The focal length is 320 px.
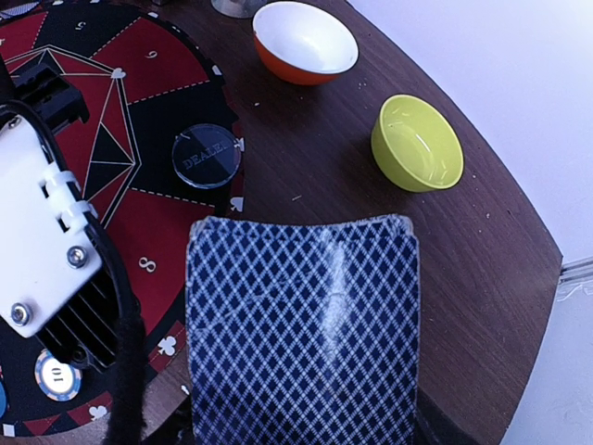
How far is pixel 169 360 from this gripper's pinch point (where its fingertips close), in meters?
0.163

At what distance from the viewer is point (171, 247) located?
0.236 meters

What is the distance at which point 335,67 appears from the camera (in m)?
0.316

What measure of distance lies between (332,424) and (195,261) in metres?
0.051

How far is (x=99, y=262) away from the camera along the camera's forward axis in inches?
3.07

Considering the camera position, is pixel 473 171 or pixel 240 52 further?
pixel 473 171

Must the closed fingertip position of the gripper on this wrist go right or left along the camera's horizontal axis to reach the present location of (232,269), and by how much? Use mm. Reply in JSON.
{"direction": "left", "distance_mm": 17}

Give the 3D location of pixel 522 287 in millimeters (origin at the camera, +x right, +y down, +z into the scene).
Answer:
(323, 99, 373)

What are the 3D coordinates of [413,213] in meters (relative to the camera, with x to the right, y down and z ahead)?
(0.126, -0.007, 0.334)

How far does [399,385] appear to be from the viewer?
6.7 centimetres

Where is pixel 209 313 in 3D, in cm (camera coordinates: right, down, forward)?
(-2.1, 2.1, 6.7)

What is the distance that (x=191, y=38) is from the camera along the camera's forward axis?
307mm

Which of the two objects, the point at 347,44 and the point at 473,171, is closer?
the point at 347,44

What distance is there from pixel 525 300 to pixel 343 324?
0.449m

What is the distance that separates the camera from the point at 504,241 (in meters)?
0.384

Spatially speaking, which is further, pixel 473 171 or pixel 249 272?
pixel 473 171

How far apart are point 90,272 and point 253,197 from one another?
0.669 ft

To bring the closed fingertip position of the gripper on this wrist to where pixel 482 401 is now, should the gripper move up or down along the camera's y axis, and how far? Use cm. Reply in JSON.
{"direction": "down", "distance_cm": 16.6}

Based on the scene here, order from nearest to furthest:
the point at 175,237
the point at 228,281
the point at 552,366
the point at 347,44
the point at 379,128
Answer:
the point at 228,281 < the point at 175,237 < the point at 379,128 < the point at 347,44 < the point at 552,366

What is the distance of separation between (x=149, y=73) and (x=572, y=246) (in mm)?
701

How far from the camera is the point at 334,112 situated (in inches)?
13.38

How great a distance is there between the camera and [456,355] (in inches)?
11.79

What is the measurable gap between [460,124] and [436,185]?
0.186m

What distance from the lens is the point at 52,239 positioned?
0.238ft

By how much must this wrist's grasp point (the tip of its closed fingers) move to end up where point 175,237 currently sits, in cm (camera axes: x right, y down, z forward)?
(-10.2, -4.0, 14.7)

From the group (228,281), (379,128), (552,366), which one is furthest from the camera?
(552,366)
